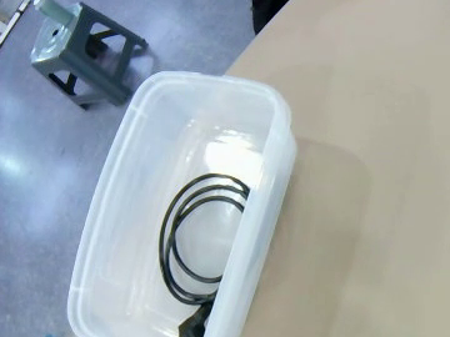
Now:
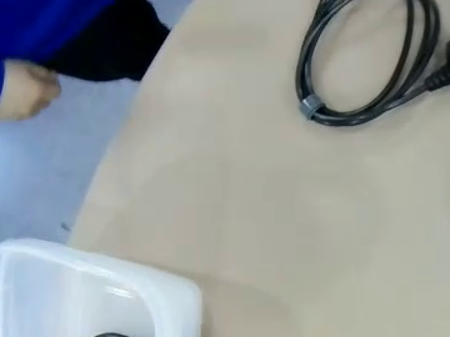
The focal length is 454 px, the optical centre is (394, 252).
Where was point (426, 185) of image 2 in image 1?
out of view
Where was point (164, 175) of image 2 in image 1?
[284, 72]
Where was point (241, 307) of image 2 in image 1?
[327, 159]
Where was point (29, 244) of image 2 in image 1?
[184, 74]
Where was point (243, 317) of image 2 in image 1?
[326, 167]
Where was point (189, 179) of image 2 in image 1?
[302, 74]
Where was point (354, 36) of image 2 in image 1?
out of view
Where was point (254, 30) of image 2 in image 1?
out of view
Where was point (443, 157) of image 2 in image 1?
out of view
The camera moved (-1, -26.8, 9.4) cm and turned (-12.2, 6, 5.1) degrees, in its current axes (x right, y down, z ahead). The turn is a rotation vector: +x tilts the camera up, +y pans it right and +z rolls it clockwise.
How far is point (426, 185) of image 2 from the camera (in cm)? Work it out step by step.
Same point in image 1: out of view, so can't triangulate
Depth by eye ≈ 39.5 cm
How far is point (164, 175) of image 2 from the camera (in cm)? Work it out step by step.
Same point in image 1: (284, 72)
Lens distortion: too large to triangulate
Depth by eye ≈ 39.6 cm
